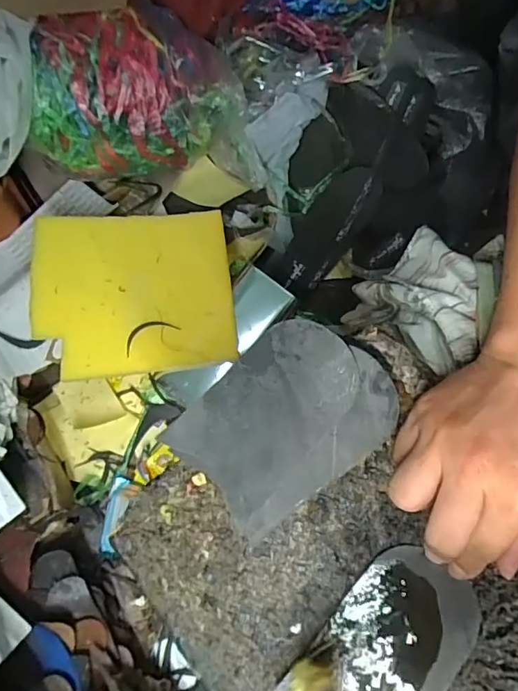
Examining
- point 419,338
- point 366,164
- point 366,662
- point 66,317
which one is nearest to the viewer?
point 366,662

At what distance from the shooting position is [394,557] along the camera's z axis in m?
0.309

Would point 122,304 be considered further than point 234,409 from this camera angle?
Yes

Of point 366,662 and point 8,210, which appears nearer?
point 366,662

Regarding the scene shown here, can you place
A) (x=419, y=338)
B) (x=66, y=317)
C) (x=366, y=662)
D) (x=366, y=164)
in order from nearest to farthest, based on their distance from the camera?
(x=366, y=662), (x=419, y=338), (x=66, y=317), (x=366, y=164)

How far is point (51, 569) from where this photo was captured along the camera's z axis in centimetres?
68.9

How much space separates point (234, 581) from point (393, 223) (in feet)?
2.254

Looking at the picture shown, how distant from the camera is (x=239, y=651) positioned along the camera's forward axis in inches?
12.96

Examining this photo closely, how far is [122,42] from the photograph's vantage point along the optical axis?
615mm

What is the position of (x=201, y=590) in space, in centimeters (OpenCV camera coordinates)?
(-3.9, 16.5, 33.7)

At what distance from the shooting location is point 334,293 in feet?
2.918

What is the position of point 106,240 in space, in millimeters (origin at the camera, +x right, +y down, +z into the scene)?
(-219, -151, 705)

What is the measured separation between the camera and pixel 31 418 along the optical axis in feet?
2.385

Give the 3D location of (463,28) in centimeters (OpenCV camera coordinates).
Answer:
(45.8, -71.0, 105.6)

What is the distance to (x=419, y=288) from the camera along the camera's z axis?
0.368 meters

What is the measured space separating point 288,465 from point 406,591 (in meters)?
0.106

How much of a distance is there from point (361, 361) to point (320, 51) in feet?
2.145

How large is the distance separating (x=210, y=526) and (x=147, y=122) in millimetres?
535

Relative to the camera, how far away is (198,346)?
68.0 cm

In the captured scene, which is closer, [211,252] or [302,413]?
[302,413]

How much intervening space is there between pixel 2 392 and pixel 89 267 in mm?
212

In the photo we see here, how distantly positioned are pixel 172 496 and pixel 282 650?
12.1 centimetres

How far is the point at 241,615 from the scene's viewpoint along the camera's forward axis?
331 millimetres
